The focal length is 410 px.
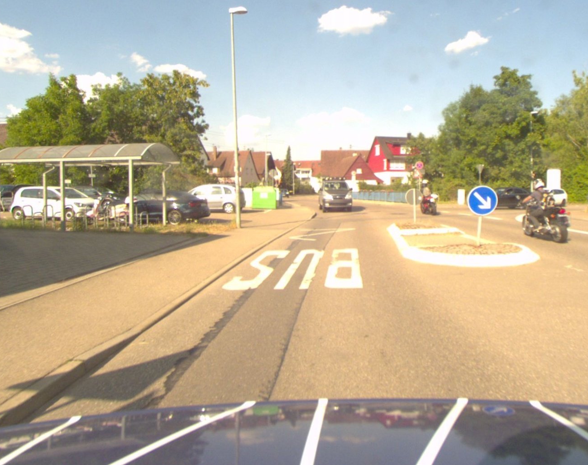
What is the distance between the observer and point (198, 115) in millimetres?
37437

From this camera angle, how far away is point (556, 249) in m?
9.91

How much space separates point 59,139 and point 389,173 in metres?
48.1

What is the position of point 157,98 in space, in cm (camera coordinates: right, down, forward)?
(-1178, -1187, 3617)

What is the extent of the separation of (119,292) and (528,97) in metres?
37.6

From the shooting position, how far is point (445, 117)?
3749 centimetres

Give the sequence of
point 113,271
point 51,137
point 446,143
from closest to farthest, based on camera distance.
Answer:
point 113,271 < point 51,137 < point 446,143

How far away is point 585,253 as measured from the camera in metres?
8.74

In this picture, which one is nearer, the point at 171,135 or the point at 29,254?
the point at 29,254

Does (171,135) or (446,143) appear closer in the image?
(171,135)

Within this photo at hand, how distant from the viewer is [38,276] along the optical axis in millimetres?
7897

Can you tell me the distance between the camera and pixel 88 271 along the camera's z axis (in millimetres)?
8479

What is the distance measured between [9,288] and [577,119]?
167 ft

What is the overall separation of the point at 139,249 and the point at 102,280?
3350 millimetres

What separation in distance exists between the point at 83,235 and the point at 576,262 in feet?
45.0

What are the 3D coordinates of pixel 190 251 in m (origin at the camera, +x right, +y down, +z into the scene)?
(-2.61, 0.44, 11.02)

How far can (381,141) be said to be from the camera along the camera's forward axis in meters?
68.8

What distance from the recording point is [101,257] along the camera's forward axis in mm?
9768

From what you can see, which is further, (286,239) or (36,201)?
(36,201)

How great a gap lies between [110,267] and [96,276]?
762mm

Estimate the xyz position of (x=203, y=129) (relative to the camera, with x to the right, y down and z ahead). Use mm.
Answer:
(-8200, -9677, 38253)

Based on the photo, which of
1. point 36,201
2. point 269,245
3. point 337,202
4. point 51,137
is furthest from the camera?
point 51,137

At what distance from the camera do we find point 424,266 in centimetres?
815
